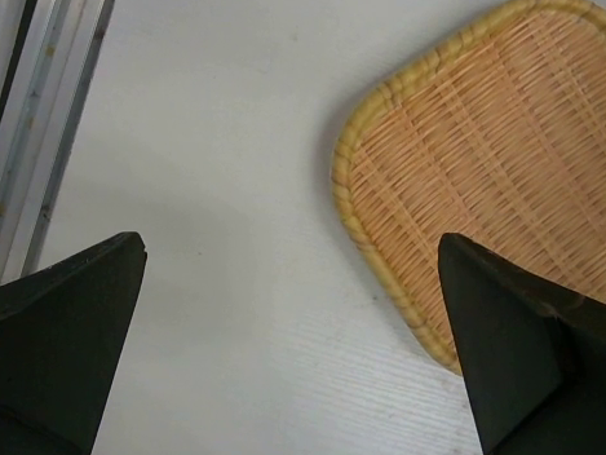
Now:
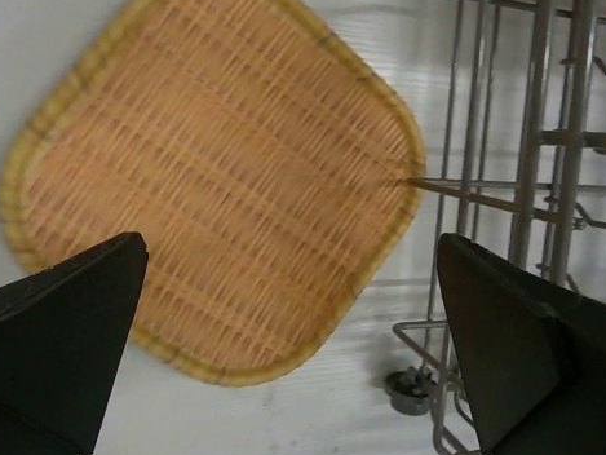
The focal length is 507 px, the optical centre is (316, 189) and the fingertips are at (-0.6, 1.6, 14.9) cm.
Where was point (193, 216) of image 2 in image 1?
[470, 208]
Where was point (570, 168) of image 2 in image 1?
out of view
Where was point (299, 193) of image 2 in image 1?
[566, 219]
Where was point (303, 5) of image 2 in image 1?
out of view
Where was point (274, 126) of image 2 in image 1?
[565, 151]
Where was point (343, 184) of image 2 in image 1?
out of view
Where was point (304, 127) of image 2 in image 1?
[592, 161]
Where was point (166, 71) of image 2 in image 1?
[497, 76]
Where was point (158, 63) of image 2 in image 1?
[494, 67]
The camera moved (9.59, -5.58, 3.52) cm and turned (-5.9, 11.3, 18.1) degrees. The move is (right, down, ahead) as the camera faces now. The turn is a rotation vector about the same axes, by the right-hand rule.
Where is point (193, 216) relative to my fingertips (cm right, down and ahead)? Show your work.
In image 1: (470, 208)
Lens distortion: small
With the camera's turn undone = (470, 208) rotated by (5.9, -11.3, -18.1) degrees = (358, 125)
Disparity in x = 358 − 193 = 165 px
Pixels from centre = 358 − 316 = 42 px
Depth = (focal length × move right − pixels from centre × move ahead) ÷ disparity = (507 × 9.59 − 42 × 3.52) ÷ 165 = (4862.13 − 147.84) ÷ 165 = 4714.29 ÷ 165 = 28.6 cm
Right of the camera = (x − centre x) × depth ÷ focal length = (193 − 316) × 28.6 ÷ 507 = -6.9 cm
Down from the camera = (y − centre y) × depth ÷ focal length = (216 − 189) × 28.6 ÷ 507 = 1.5 cm
From the fingertips = (right, down, depth) − fingertips = (-6.9, 1.5, 28.6) − (-0.6, 1.6, 14.9) = (-6.3, -0.1, 13.7) cm
Would closing now pinch that exact spot? no
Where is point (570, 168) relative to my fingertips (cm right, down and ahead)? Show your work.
In image 1: out of view, so can't triangulate
Depth by eye ≈ 17.5 cm
Right of the camera = (x − centre x) × depth ÷ focal length = (570 − 316) × 17.5 ÷ 507 = 8.8 cm
Down from the camera = (y − centre y) × depth ÷ focal length = (168 − 189) × 17.5 ÷ 507 = -0.7 cm
From the fingertips = (right, down, depth) − fingertips = (8.8, -0.7, 17.5) − (-0.6, 1.6, 14.9) = (9.4, -2.3, 2.6) cm
Would closing now pinch that exact spot? no
